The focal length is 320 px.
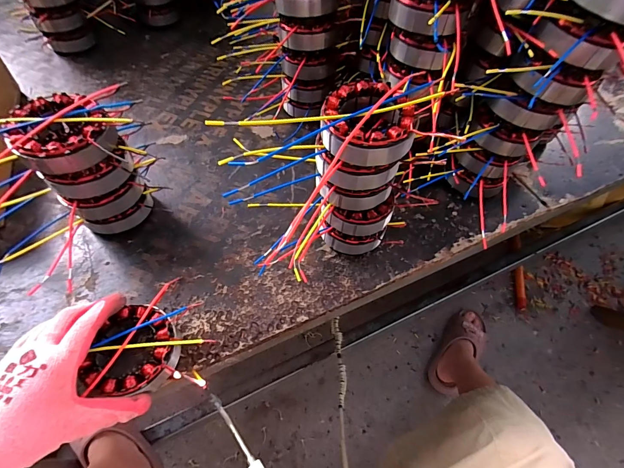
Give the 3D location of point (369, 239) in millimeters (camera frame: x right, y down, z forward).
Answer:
(70, 7, 397)

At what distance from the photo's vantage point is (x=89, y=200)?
35.5cm

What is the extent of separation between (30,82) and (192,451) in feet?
2.67

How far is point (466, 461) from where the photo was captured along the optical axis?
0.45 metres

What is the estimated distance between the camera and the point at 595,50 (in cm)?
31.3

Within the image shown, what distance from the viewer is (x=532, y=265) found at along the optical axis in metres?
1.04

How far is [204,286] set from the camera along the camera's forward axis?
0.39m

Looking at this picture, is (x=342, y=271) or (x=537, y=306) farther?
(x=537, y=306)

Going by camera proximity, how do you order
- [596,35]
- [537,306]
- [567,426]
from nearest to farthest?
1. [596,35]
2. [567,426]
3. [537,306]

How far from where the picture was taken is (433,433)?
60.6 cm

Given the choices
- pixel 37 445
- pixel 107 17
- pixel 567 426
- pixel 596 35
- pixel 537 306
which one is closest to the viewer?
pixel 37 445

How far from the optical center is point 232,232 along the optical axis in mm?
431

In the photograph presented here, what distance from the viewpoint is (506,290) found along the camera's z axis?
39.04 inches

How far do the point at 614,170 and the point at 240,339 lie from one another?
652 millimetres

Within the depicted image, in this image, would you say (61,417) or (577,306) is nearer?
(61,417)

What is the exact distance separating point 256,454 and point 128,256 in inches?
24.06

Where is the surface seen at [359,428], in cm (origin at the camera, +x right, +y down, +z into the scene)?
(11.6, 47.7, 79.2)

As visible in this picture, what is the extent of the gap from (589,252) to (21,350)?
141.7cm

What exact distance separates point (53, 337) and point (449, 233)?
456 millimetres

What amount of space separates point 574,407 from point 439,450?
516 millimetres

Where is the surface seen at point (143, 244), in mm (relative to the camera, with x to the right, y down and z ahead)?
(-214, 14, 410)

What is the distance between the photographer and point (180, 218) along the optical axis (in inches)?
17.18
